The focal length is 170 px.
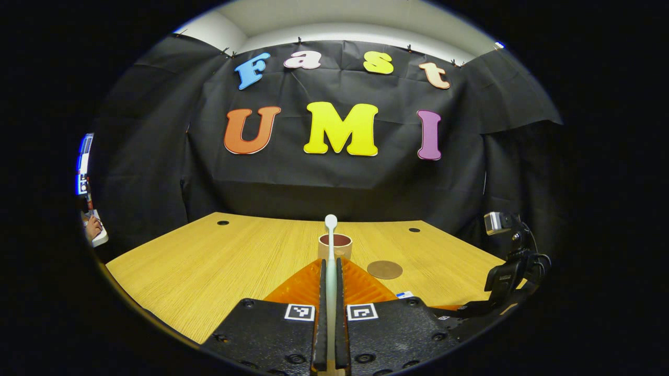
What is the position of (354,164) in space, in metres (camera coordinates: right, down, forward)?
(0.096, -0.143, 0.716)

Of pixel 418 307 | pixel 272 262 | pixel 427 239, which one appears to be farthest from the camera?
pixel 427 239

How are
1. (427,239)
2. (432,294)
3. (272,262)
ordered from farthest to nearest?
(427,239), (272,262), (432,294)

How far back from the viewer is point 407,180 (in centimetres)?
73.1

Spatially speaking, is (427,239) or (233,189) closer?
(427,239)

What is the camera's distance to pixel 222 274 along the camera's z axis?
0.871ft

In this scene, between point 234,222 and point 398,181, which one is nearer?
point 234,222

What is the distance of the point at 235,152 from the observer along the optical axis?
679 mm

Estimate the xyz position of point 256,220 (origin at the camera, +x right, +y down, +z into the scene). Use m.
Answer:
(-0.320, 0.128, 0.647)

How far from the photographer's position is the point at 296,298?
83mm

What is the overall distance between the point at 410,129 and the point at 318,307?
0.851m

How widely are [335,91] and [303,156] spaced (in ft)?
1.348

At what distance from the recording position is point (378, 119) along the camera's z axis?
2.292 feet

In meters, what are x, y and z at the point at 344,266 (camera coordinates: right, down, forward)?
(0.011, 0.073, 0.135)

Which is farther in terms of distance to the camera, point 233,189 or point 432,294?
point 233,189

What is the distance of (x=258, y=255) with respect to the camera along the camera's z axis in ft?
1.246

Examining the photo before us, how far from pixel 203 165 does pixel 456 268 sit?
1.110m

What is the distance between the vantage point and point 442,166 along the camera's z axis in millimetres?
719

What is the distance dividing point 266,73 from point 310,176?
2.395 ft

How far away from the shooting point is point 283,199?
28.25 inches

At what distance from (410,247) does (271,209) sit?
1.953 feet

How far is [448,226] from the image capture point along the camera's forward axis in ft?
2.463

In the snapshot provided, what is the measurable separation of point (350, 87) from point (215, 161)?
785 mm
